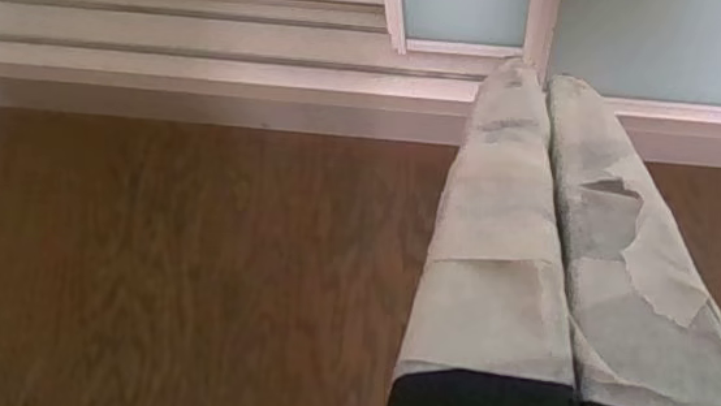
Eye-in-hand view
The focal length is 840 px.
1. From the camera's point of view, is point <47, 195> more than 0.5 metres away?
Yep
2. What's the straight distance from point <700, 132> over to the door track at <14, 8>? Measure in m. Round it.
0.64 metres
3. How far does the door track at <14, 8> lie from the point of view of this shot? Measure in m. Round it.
0.80 metres
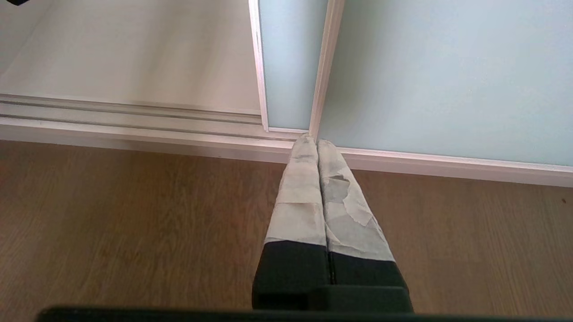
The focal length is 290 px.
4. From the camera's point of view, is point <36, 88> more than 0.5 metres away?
Yep
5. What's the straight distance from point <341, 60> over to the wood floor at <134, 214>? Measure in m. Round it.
0.62 metres
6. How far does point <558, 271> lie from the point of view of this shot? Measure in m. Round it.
0.73 metres
